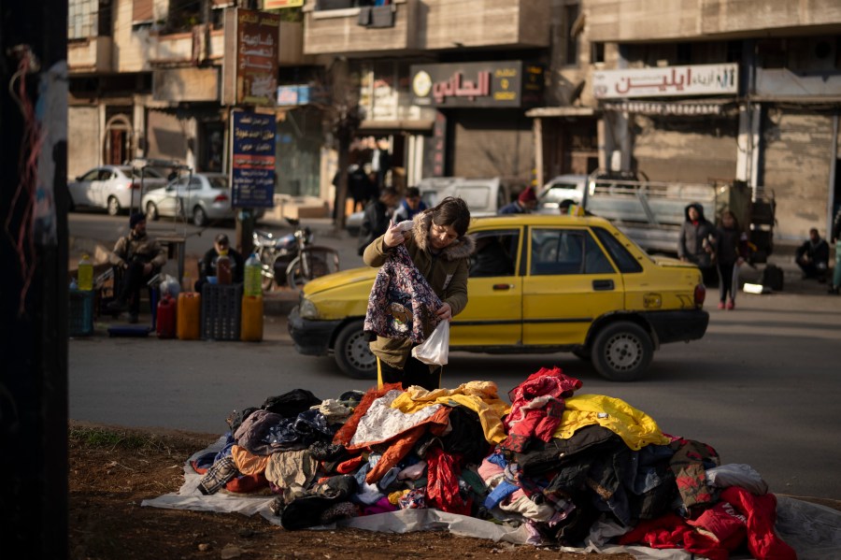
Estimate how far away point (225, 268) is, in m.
13.883
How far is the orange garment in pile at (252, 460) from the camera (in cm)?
622.7
